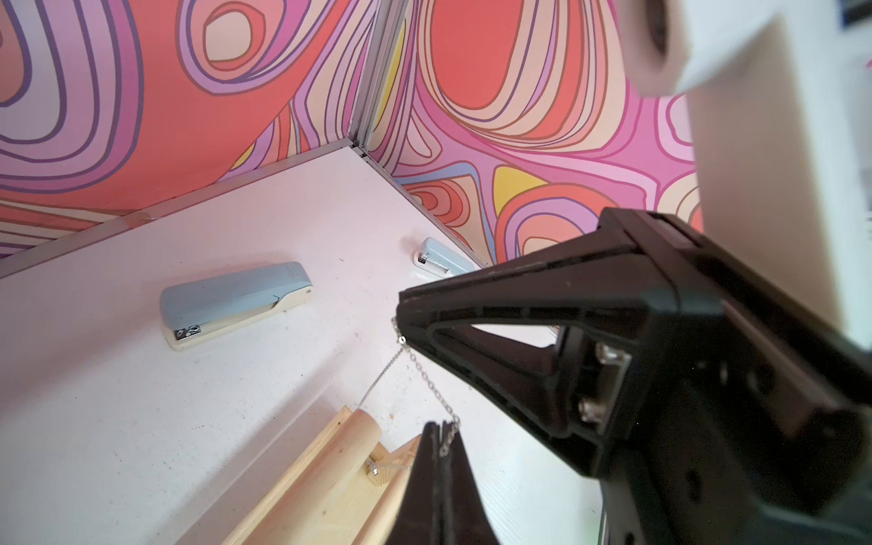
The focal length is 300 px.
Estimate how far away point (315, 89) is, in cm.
51.6
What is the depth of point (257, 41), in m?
0.393
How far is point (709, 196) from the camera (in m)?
0.091
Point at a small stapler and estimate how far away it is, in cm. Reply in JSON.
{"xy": [207, 307], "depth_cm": 30.6}
